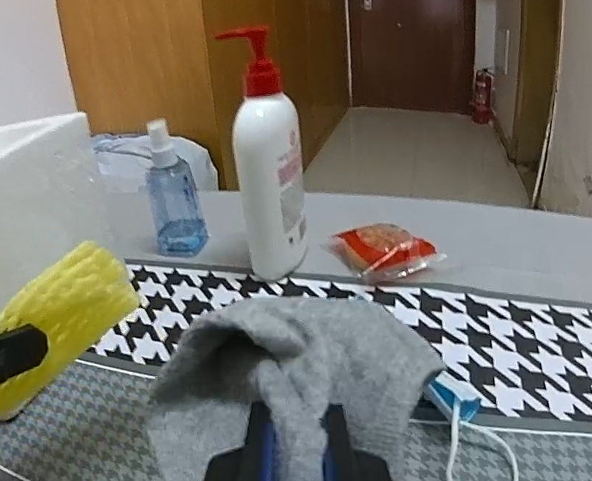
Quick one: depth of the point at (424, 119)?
339.9 centimetres

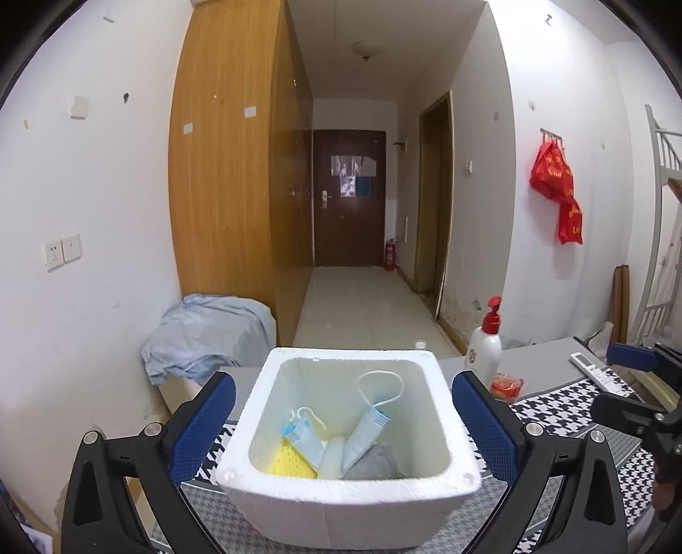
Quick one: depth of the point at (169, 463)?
5.5 centimetres

